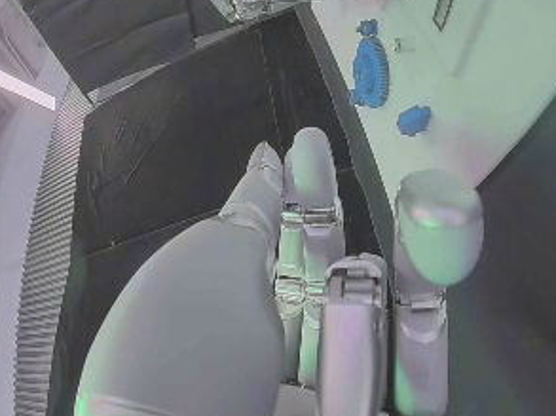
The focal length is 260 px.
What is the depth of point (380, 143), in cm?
26.1
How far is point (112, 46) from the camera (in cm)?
112.0
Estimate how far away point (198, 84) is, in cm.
112.3
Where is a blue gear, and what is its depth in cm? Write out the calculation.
Location: (370, 65)
Edges: (369, 105), (373, 38)
Span in the image = √((373 − 369)² + (105 − 38)²) = 67 px
True span ≈ 5.6 cm
Distance from the camera = focal length × true span / span in the image = 260 × 5.6 / 67 = 21.7 cm
